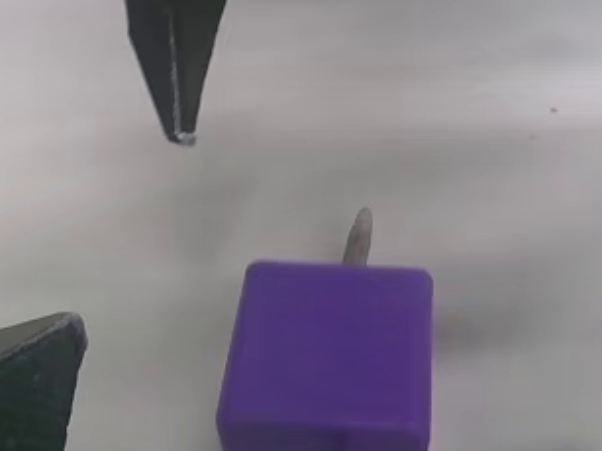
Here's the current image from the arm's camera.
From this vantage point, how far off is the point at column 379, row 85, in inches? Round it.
8 in
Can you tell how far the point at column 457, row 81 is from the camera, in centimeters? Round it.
20 cm
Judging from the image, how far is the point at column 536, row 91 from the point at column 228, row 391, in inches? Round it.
5 in
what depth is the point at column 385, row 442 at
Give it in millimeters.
98 mm
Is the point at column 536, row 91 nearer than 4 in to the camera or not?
no
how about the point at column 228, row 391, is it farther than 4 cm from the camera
yes
